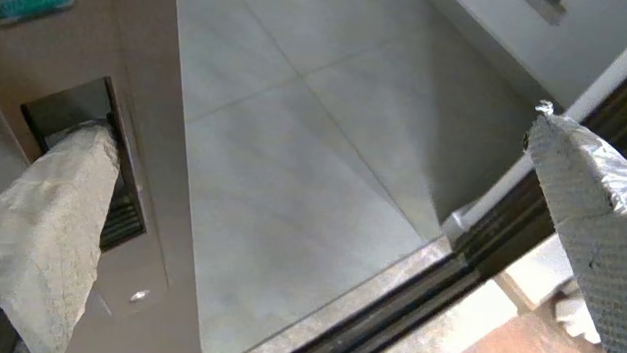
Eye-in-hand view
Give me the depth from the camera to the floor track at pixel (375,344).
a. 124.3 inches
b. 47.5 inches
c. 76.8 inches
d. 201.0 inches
b. 47.5 inches
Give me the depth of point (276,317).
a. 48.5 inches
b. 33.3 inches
a. 48.5 inches
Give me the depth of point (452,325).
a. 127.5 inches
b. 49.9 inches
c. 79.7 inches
b. 49.9 inches
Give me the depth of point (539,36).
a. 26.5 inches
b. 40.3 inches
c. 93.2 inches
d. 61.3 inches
d. 61.3 inches
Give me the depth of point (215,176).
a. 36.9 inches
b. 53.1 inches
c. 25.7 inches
b. 53.1 inches
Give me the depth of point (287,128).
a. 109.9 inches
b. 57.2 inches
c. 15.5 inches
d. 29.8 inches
b. 57.2 inches
